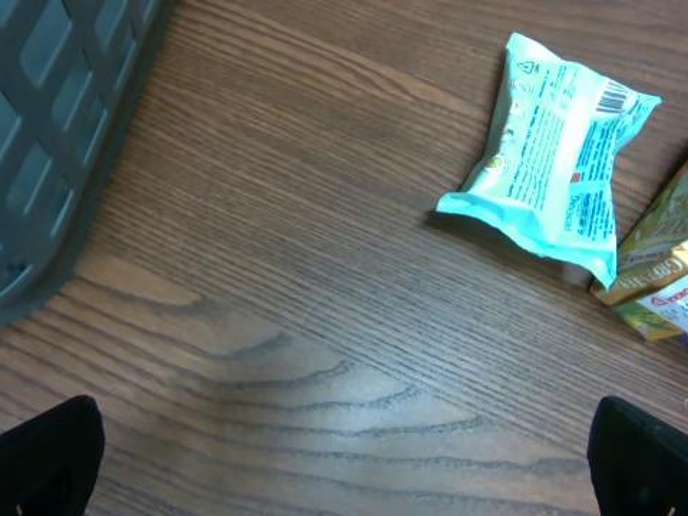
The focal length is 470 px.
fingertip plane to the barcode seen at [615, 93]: 0.183m
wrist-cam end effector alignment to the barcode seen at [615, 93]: 0.144m right, then 0.044m up
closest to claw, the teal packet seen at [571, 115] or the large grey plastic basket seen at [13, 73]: the large grey plastic basket
